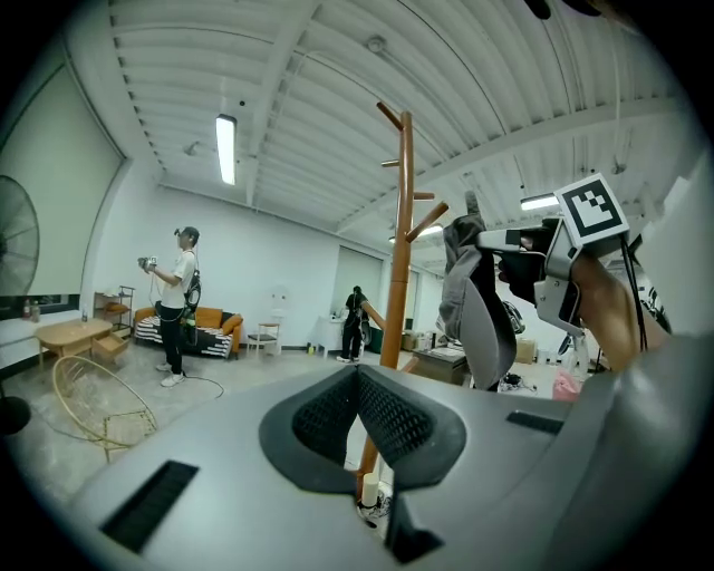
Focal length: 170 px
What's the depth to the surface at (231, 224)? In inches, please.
139.3in

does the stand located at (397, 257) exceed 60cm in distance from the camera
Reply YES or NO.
NO

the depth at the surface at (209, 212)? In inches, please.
124.9in

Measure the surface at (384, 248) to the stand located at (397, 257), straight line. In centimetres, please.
587.9cm

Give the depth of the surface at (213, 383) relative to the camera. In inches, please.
75.0in

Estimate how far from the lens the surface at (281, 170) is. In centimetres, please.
269.5cm

